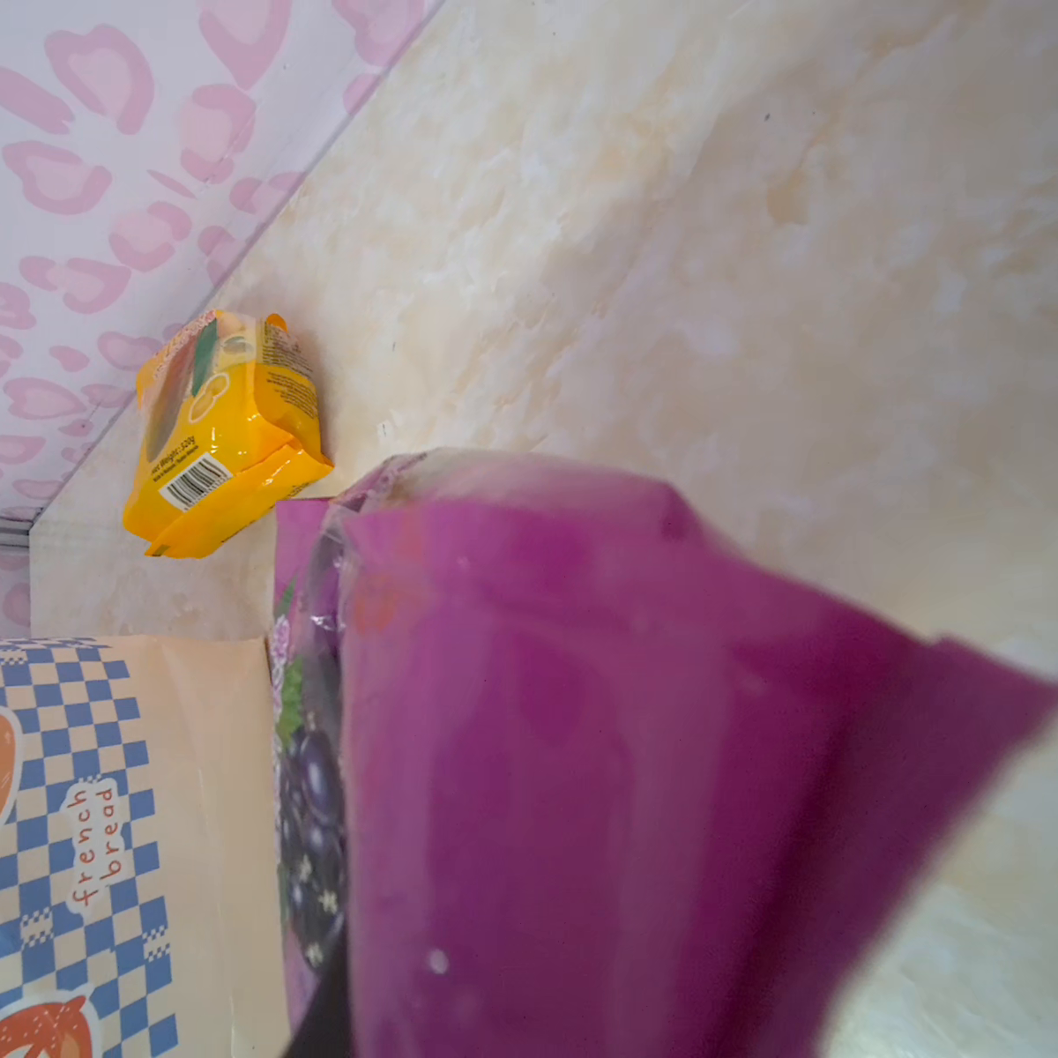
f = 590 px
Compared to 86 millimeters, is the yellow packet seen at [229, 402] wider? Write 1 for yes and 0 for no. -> 1
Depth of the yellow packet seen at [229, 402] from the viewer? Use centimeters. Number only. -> 34.8
